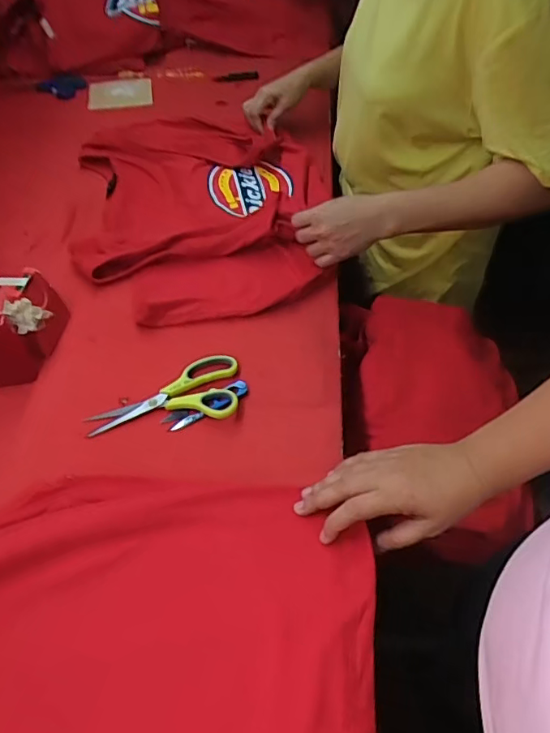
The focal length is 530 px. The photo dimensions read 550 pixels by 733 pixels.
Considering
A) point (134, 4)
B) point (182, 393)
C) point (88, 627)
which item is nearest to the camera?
point (88, 627)

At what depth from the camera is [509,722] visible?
0.310 meters

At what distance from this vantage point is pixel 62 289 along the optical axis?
0.733 metres

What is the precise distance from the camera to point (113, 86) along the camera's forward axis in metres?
1.082

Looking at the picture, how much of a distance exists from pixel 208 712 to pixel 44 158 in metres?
0.896

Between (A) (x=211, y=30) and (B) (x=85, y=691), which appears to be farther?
(A) (x=211, y=30)

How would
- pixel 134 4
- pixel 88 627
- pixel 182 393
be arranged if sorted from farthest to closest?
pixel 134 4 > pixel 182 393 > pixel 88 627

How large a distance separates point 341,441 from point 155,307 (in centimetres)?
29.3

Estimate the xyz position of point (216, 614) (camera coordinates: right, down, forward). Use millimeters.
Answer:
(-52, 220, 472)

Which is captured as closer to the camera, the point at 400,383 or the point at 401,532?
the point at 401,532

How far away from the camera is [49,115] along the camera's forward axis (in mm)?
1026

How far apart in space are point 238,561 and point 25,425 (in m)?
0.294

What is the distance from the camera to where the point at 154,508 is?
1.740 feet

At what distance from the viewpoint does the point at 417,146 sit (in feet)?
2.334

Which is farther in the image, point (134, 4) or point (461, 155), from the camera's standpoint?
point (134, 4)

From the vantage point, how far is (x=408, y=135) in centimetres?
69.8

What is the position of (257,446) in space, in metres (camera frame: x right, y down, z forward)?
(-0.019, 0.089, 0.590)

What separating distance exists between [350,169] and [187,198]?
261mm

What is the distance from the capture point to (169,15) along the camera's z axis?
1.216 meters

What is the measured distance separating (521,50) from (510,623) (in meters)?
0.550

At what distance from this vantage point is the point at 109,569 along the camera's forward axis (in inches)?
19.33

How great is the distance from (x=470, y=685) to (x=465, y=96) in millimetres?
1131

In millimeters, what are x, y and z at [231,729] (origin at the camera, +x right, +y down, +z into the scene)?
(-34, 287, 420)
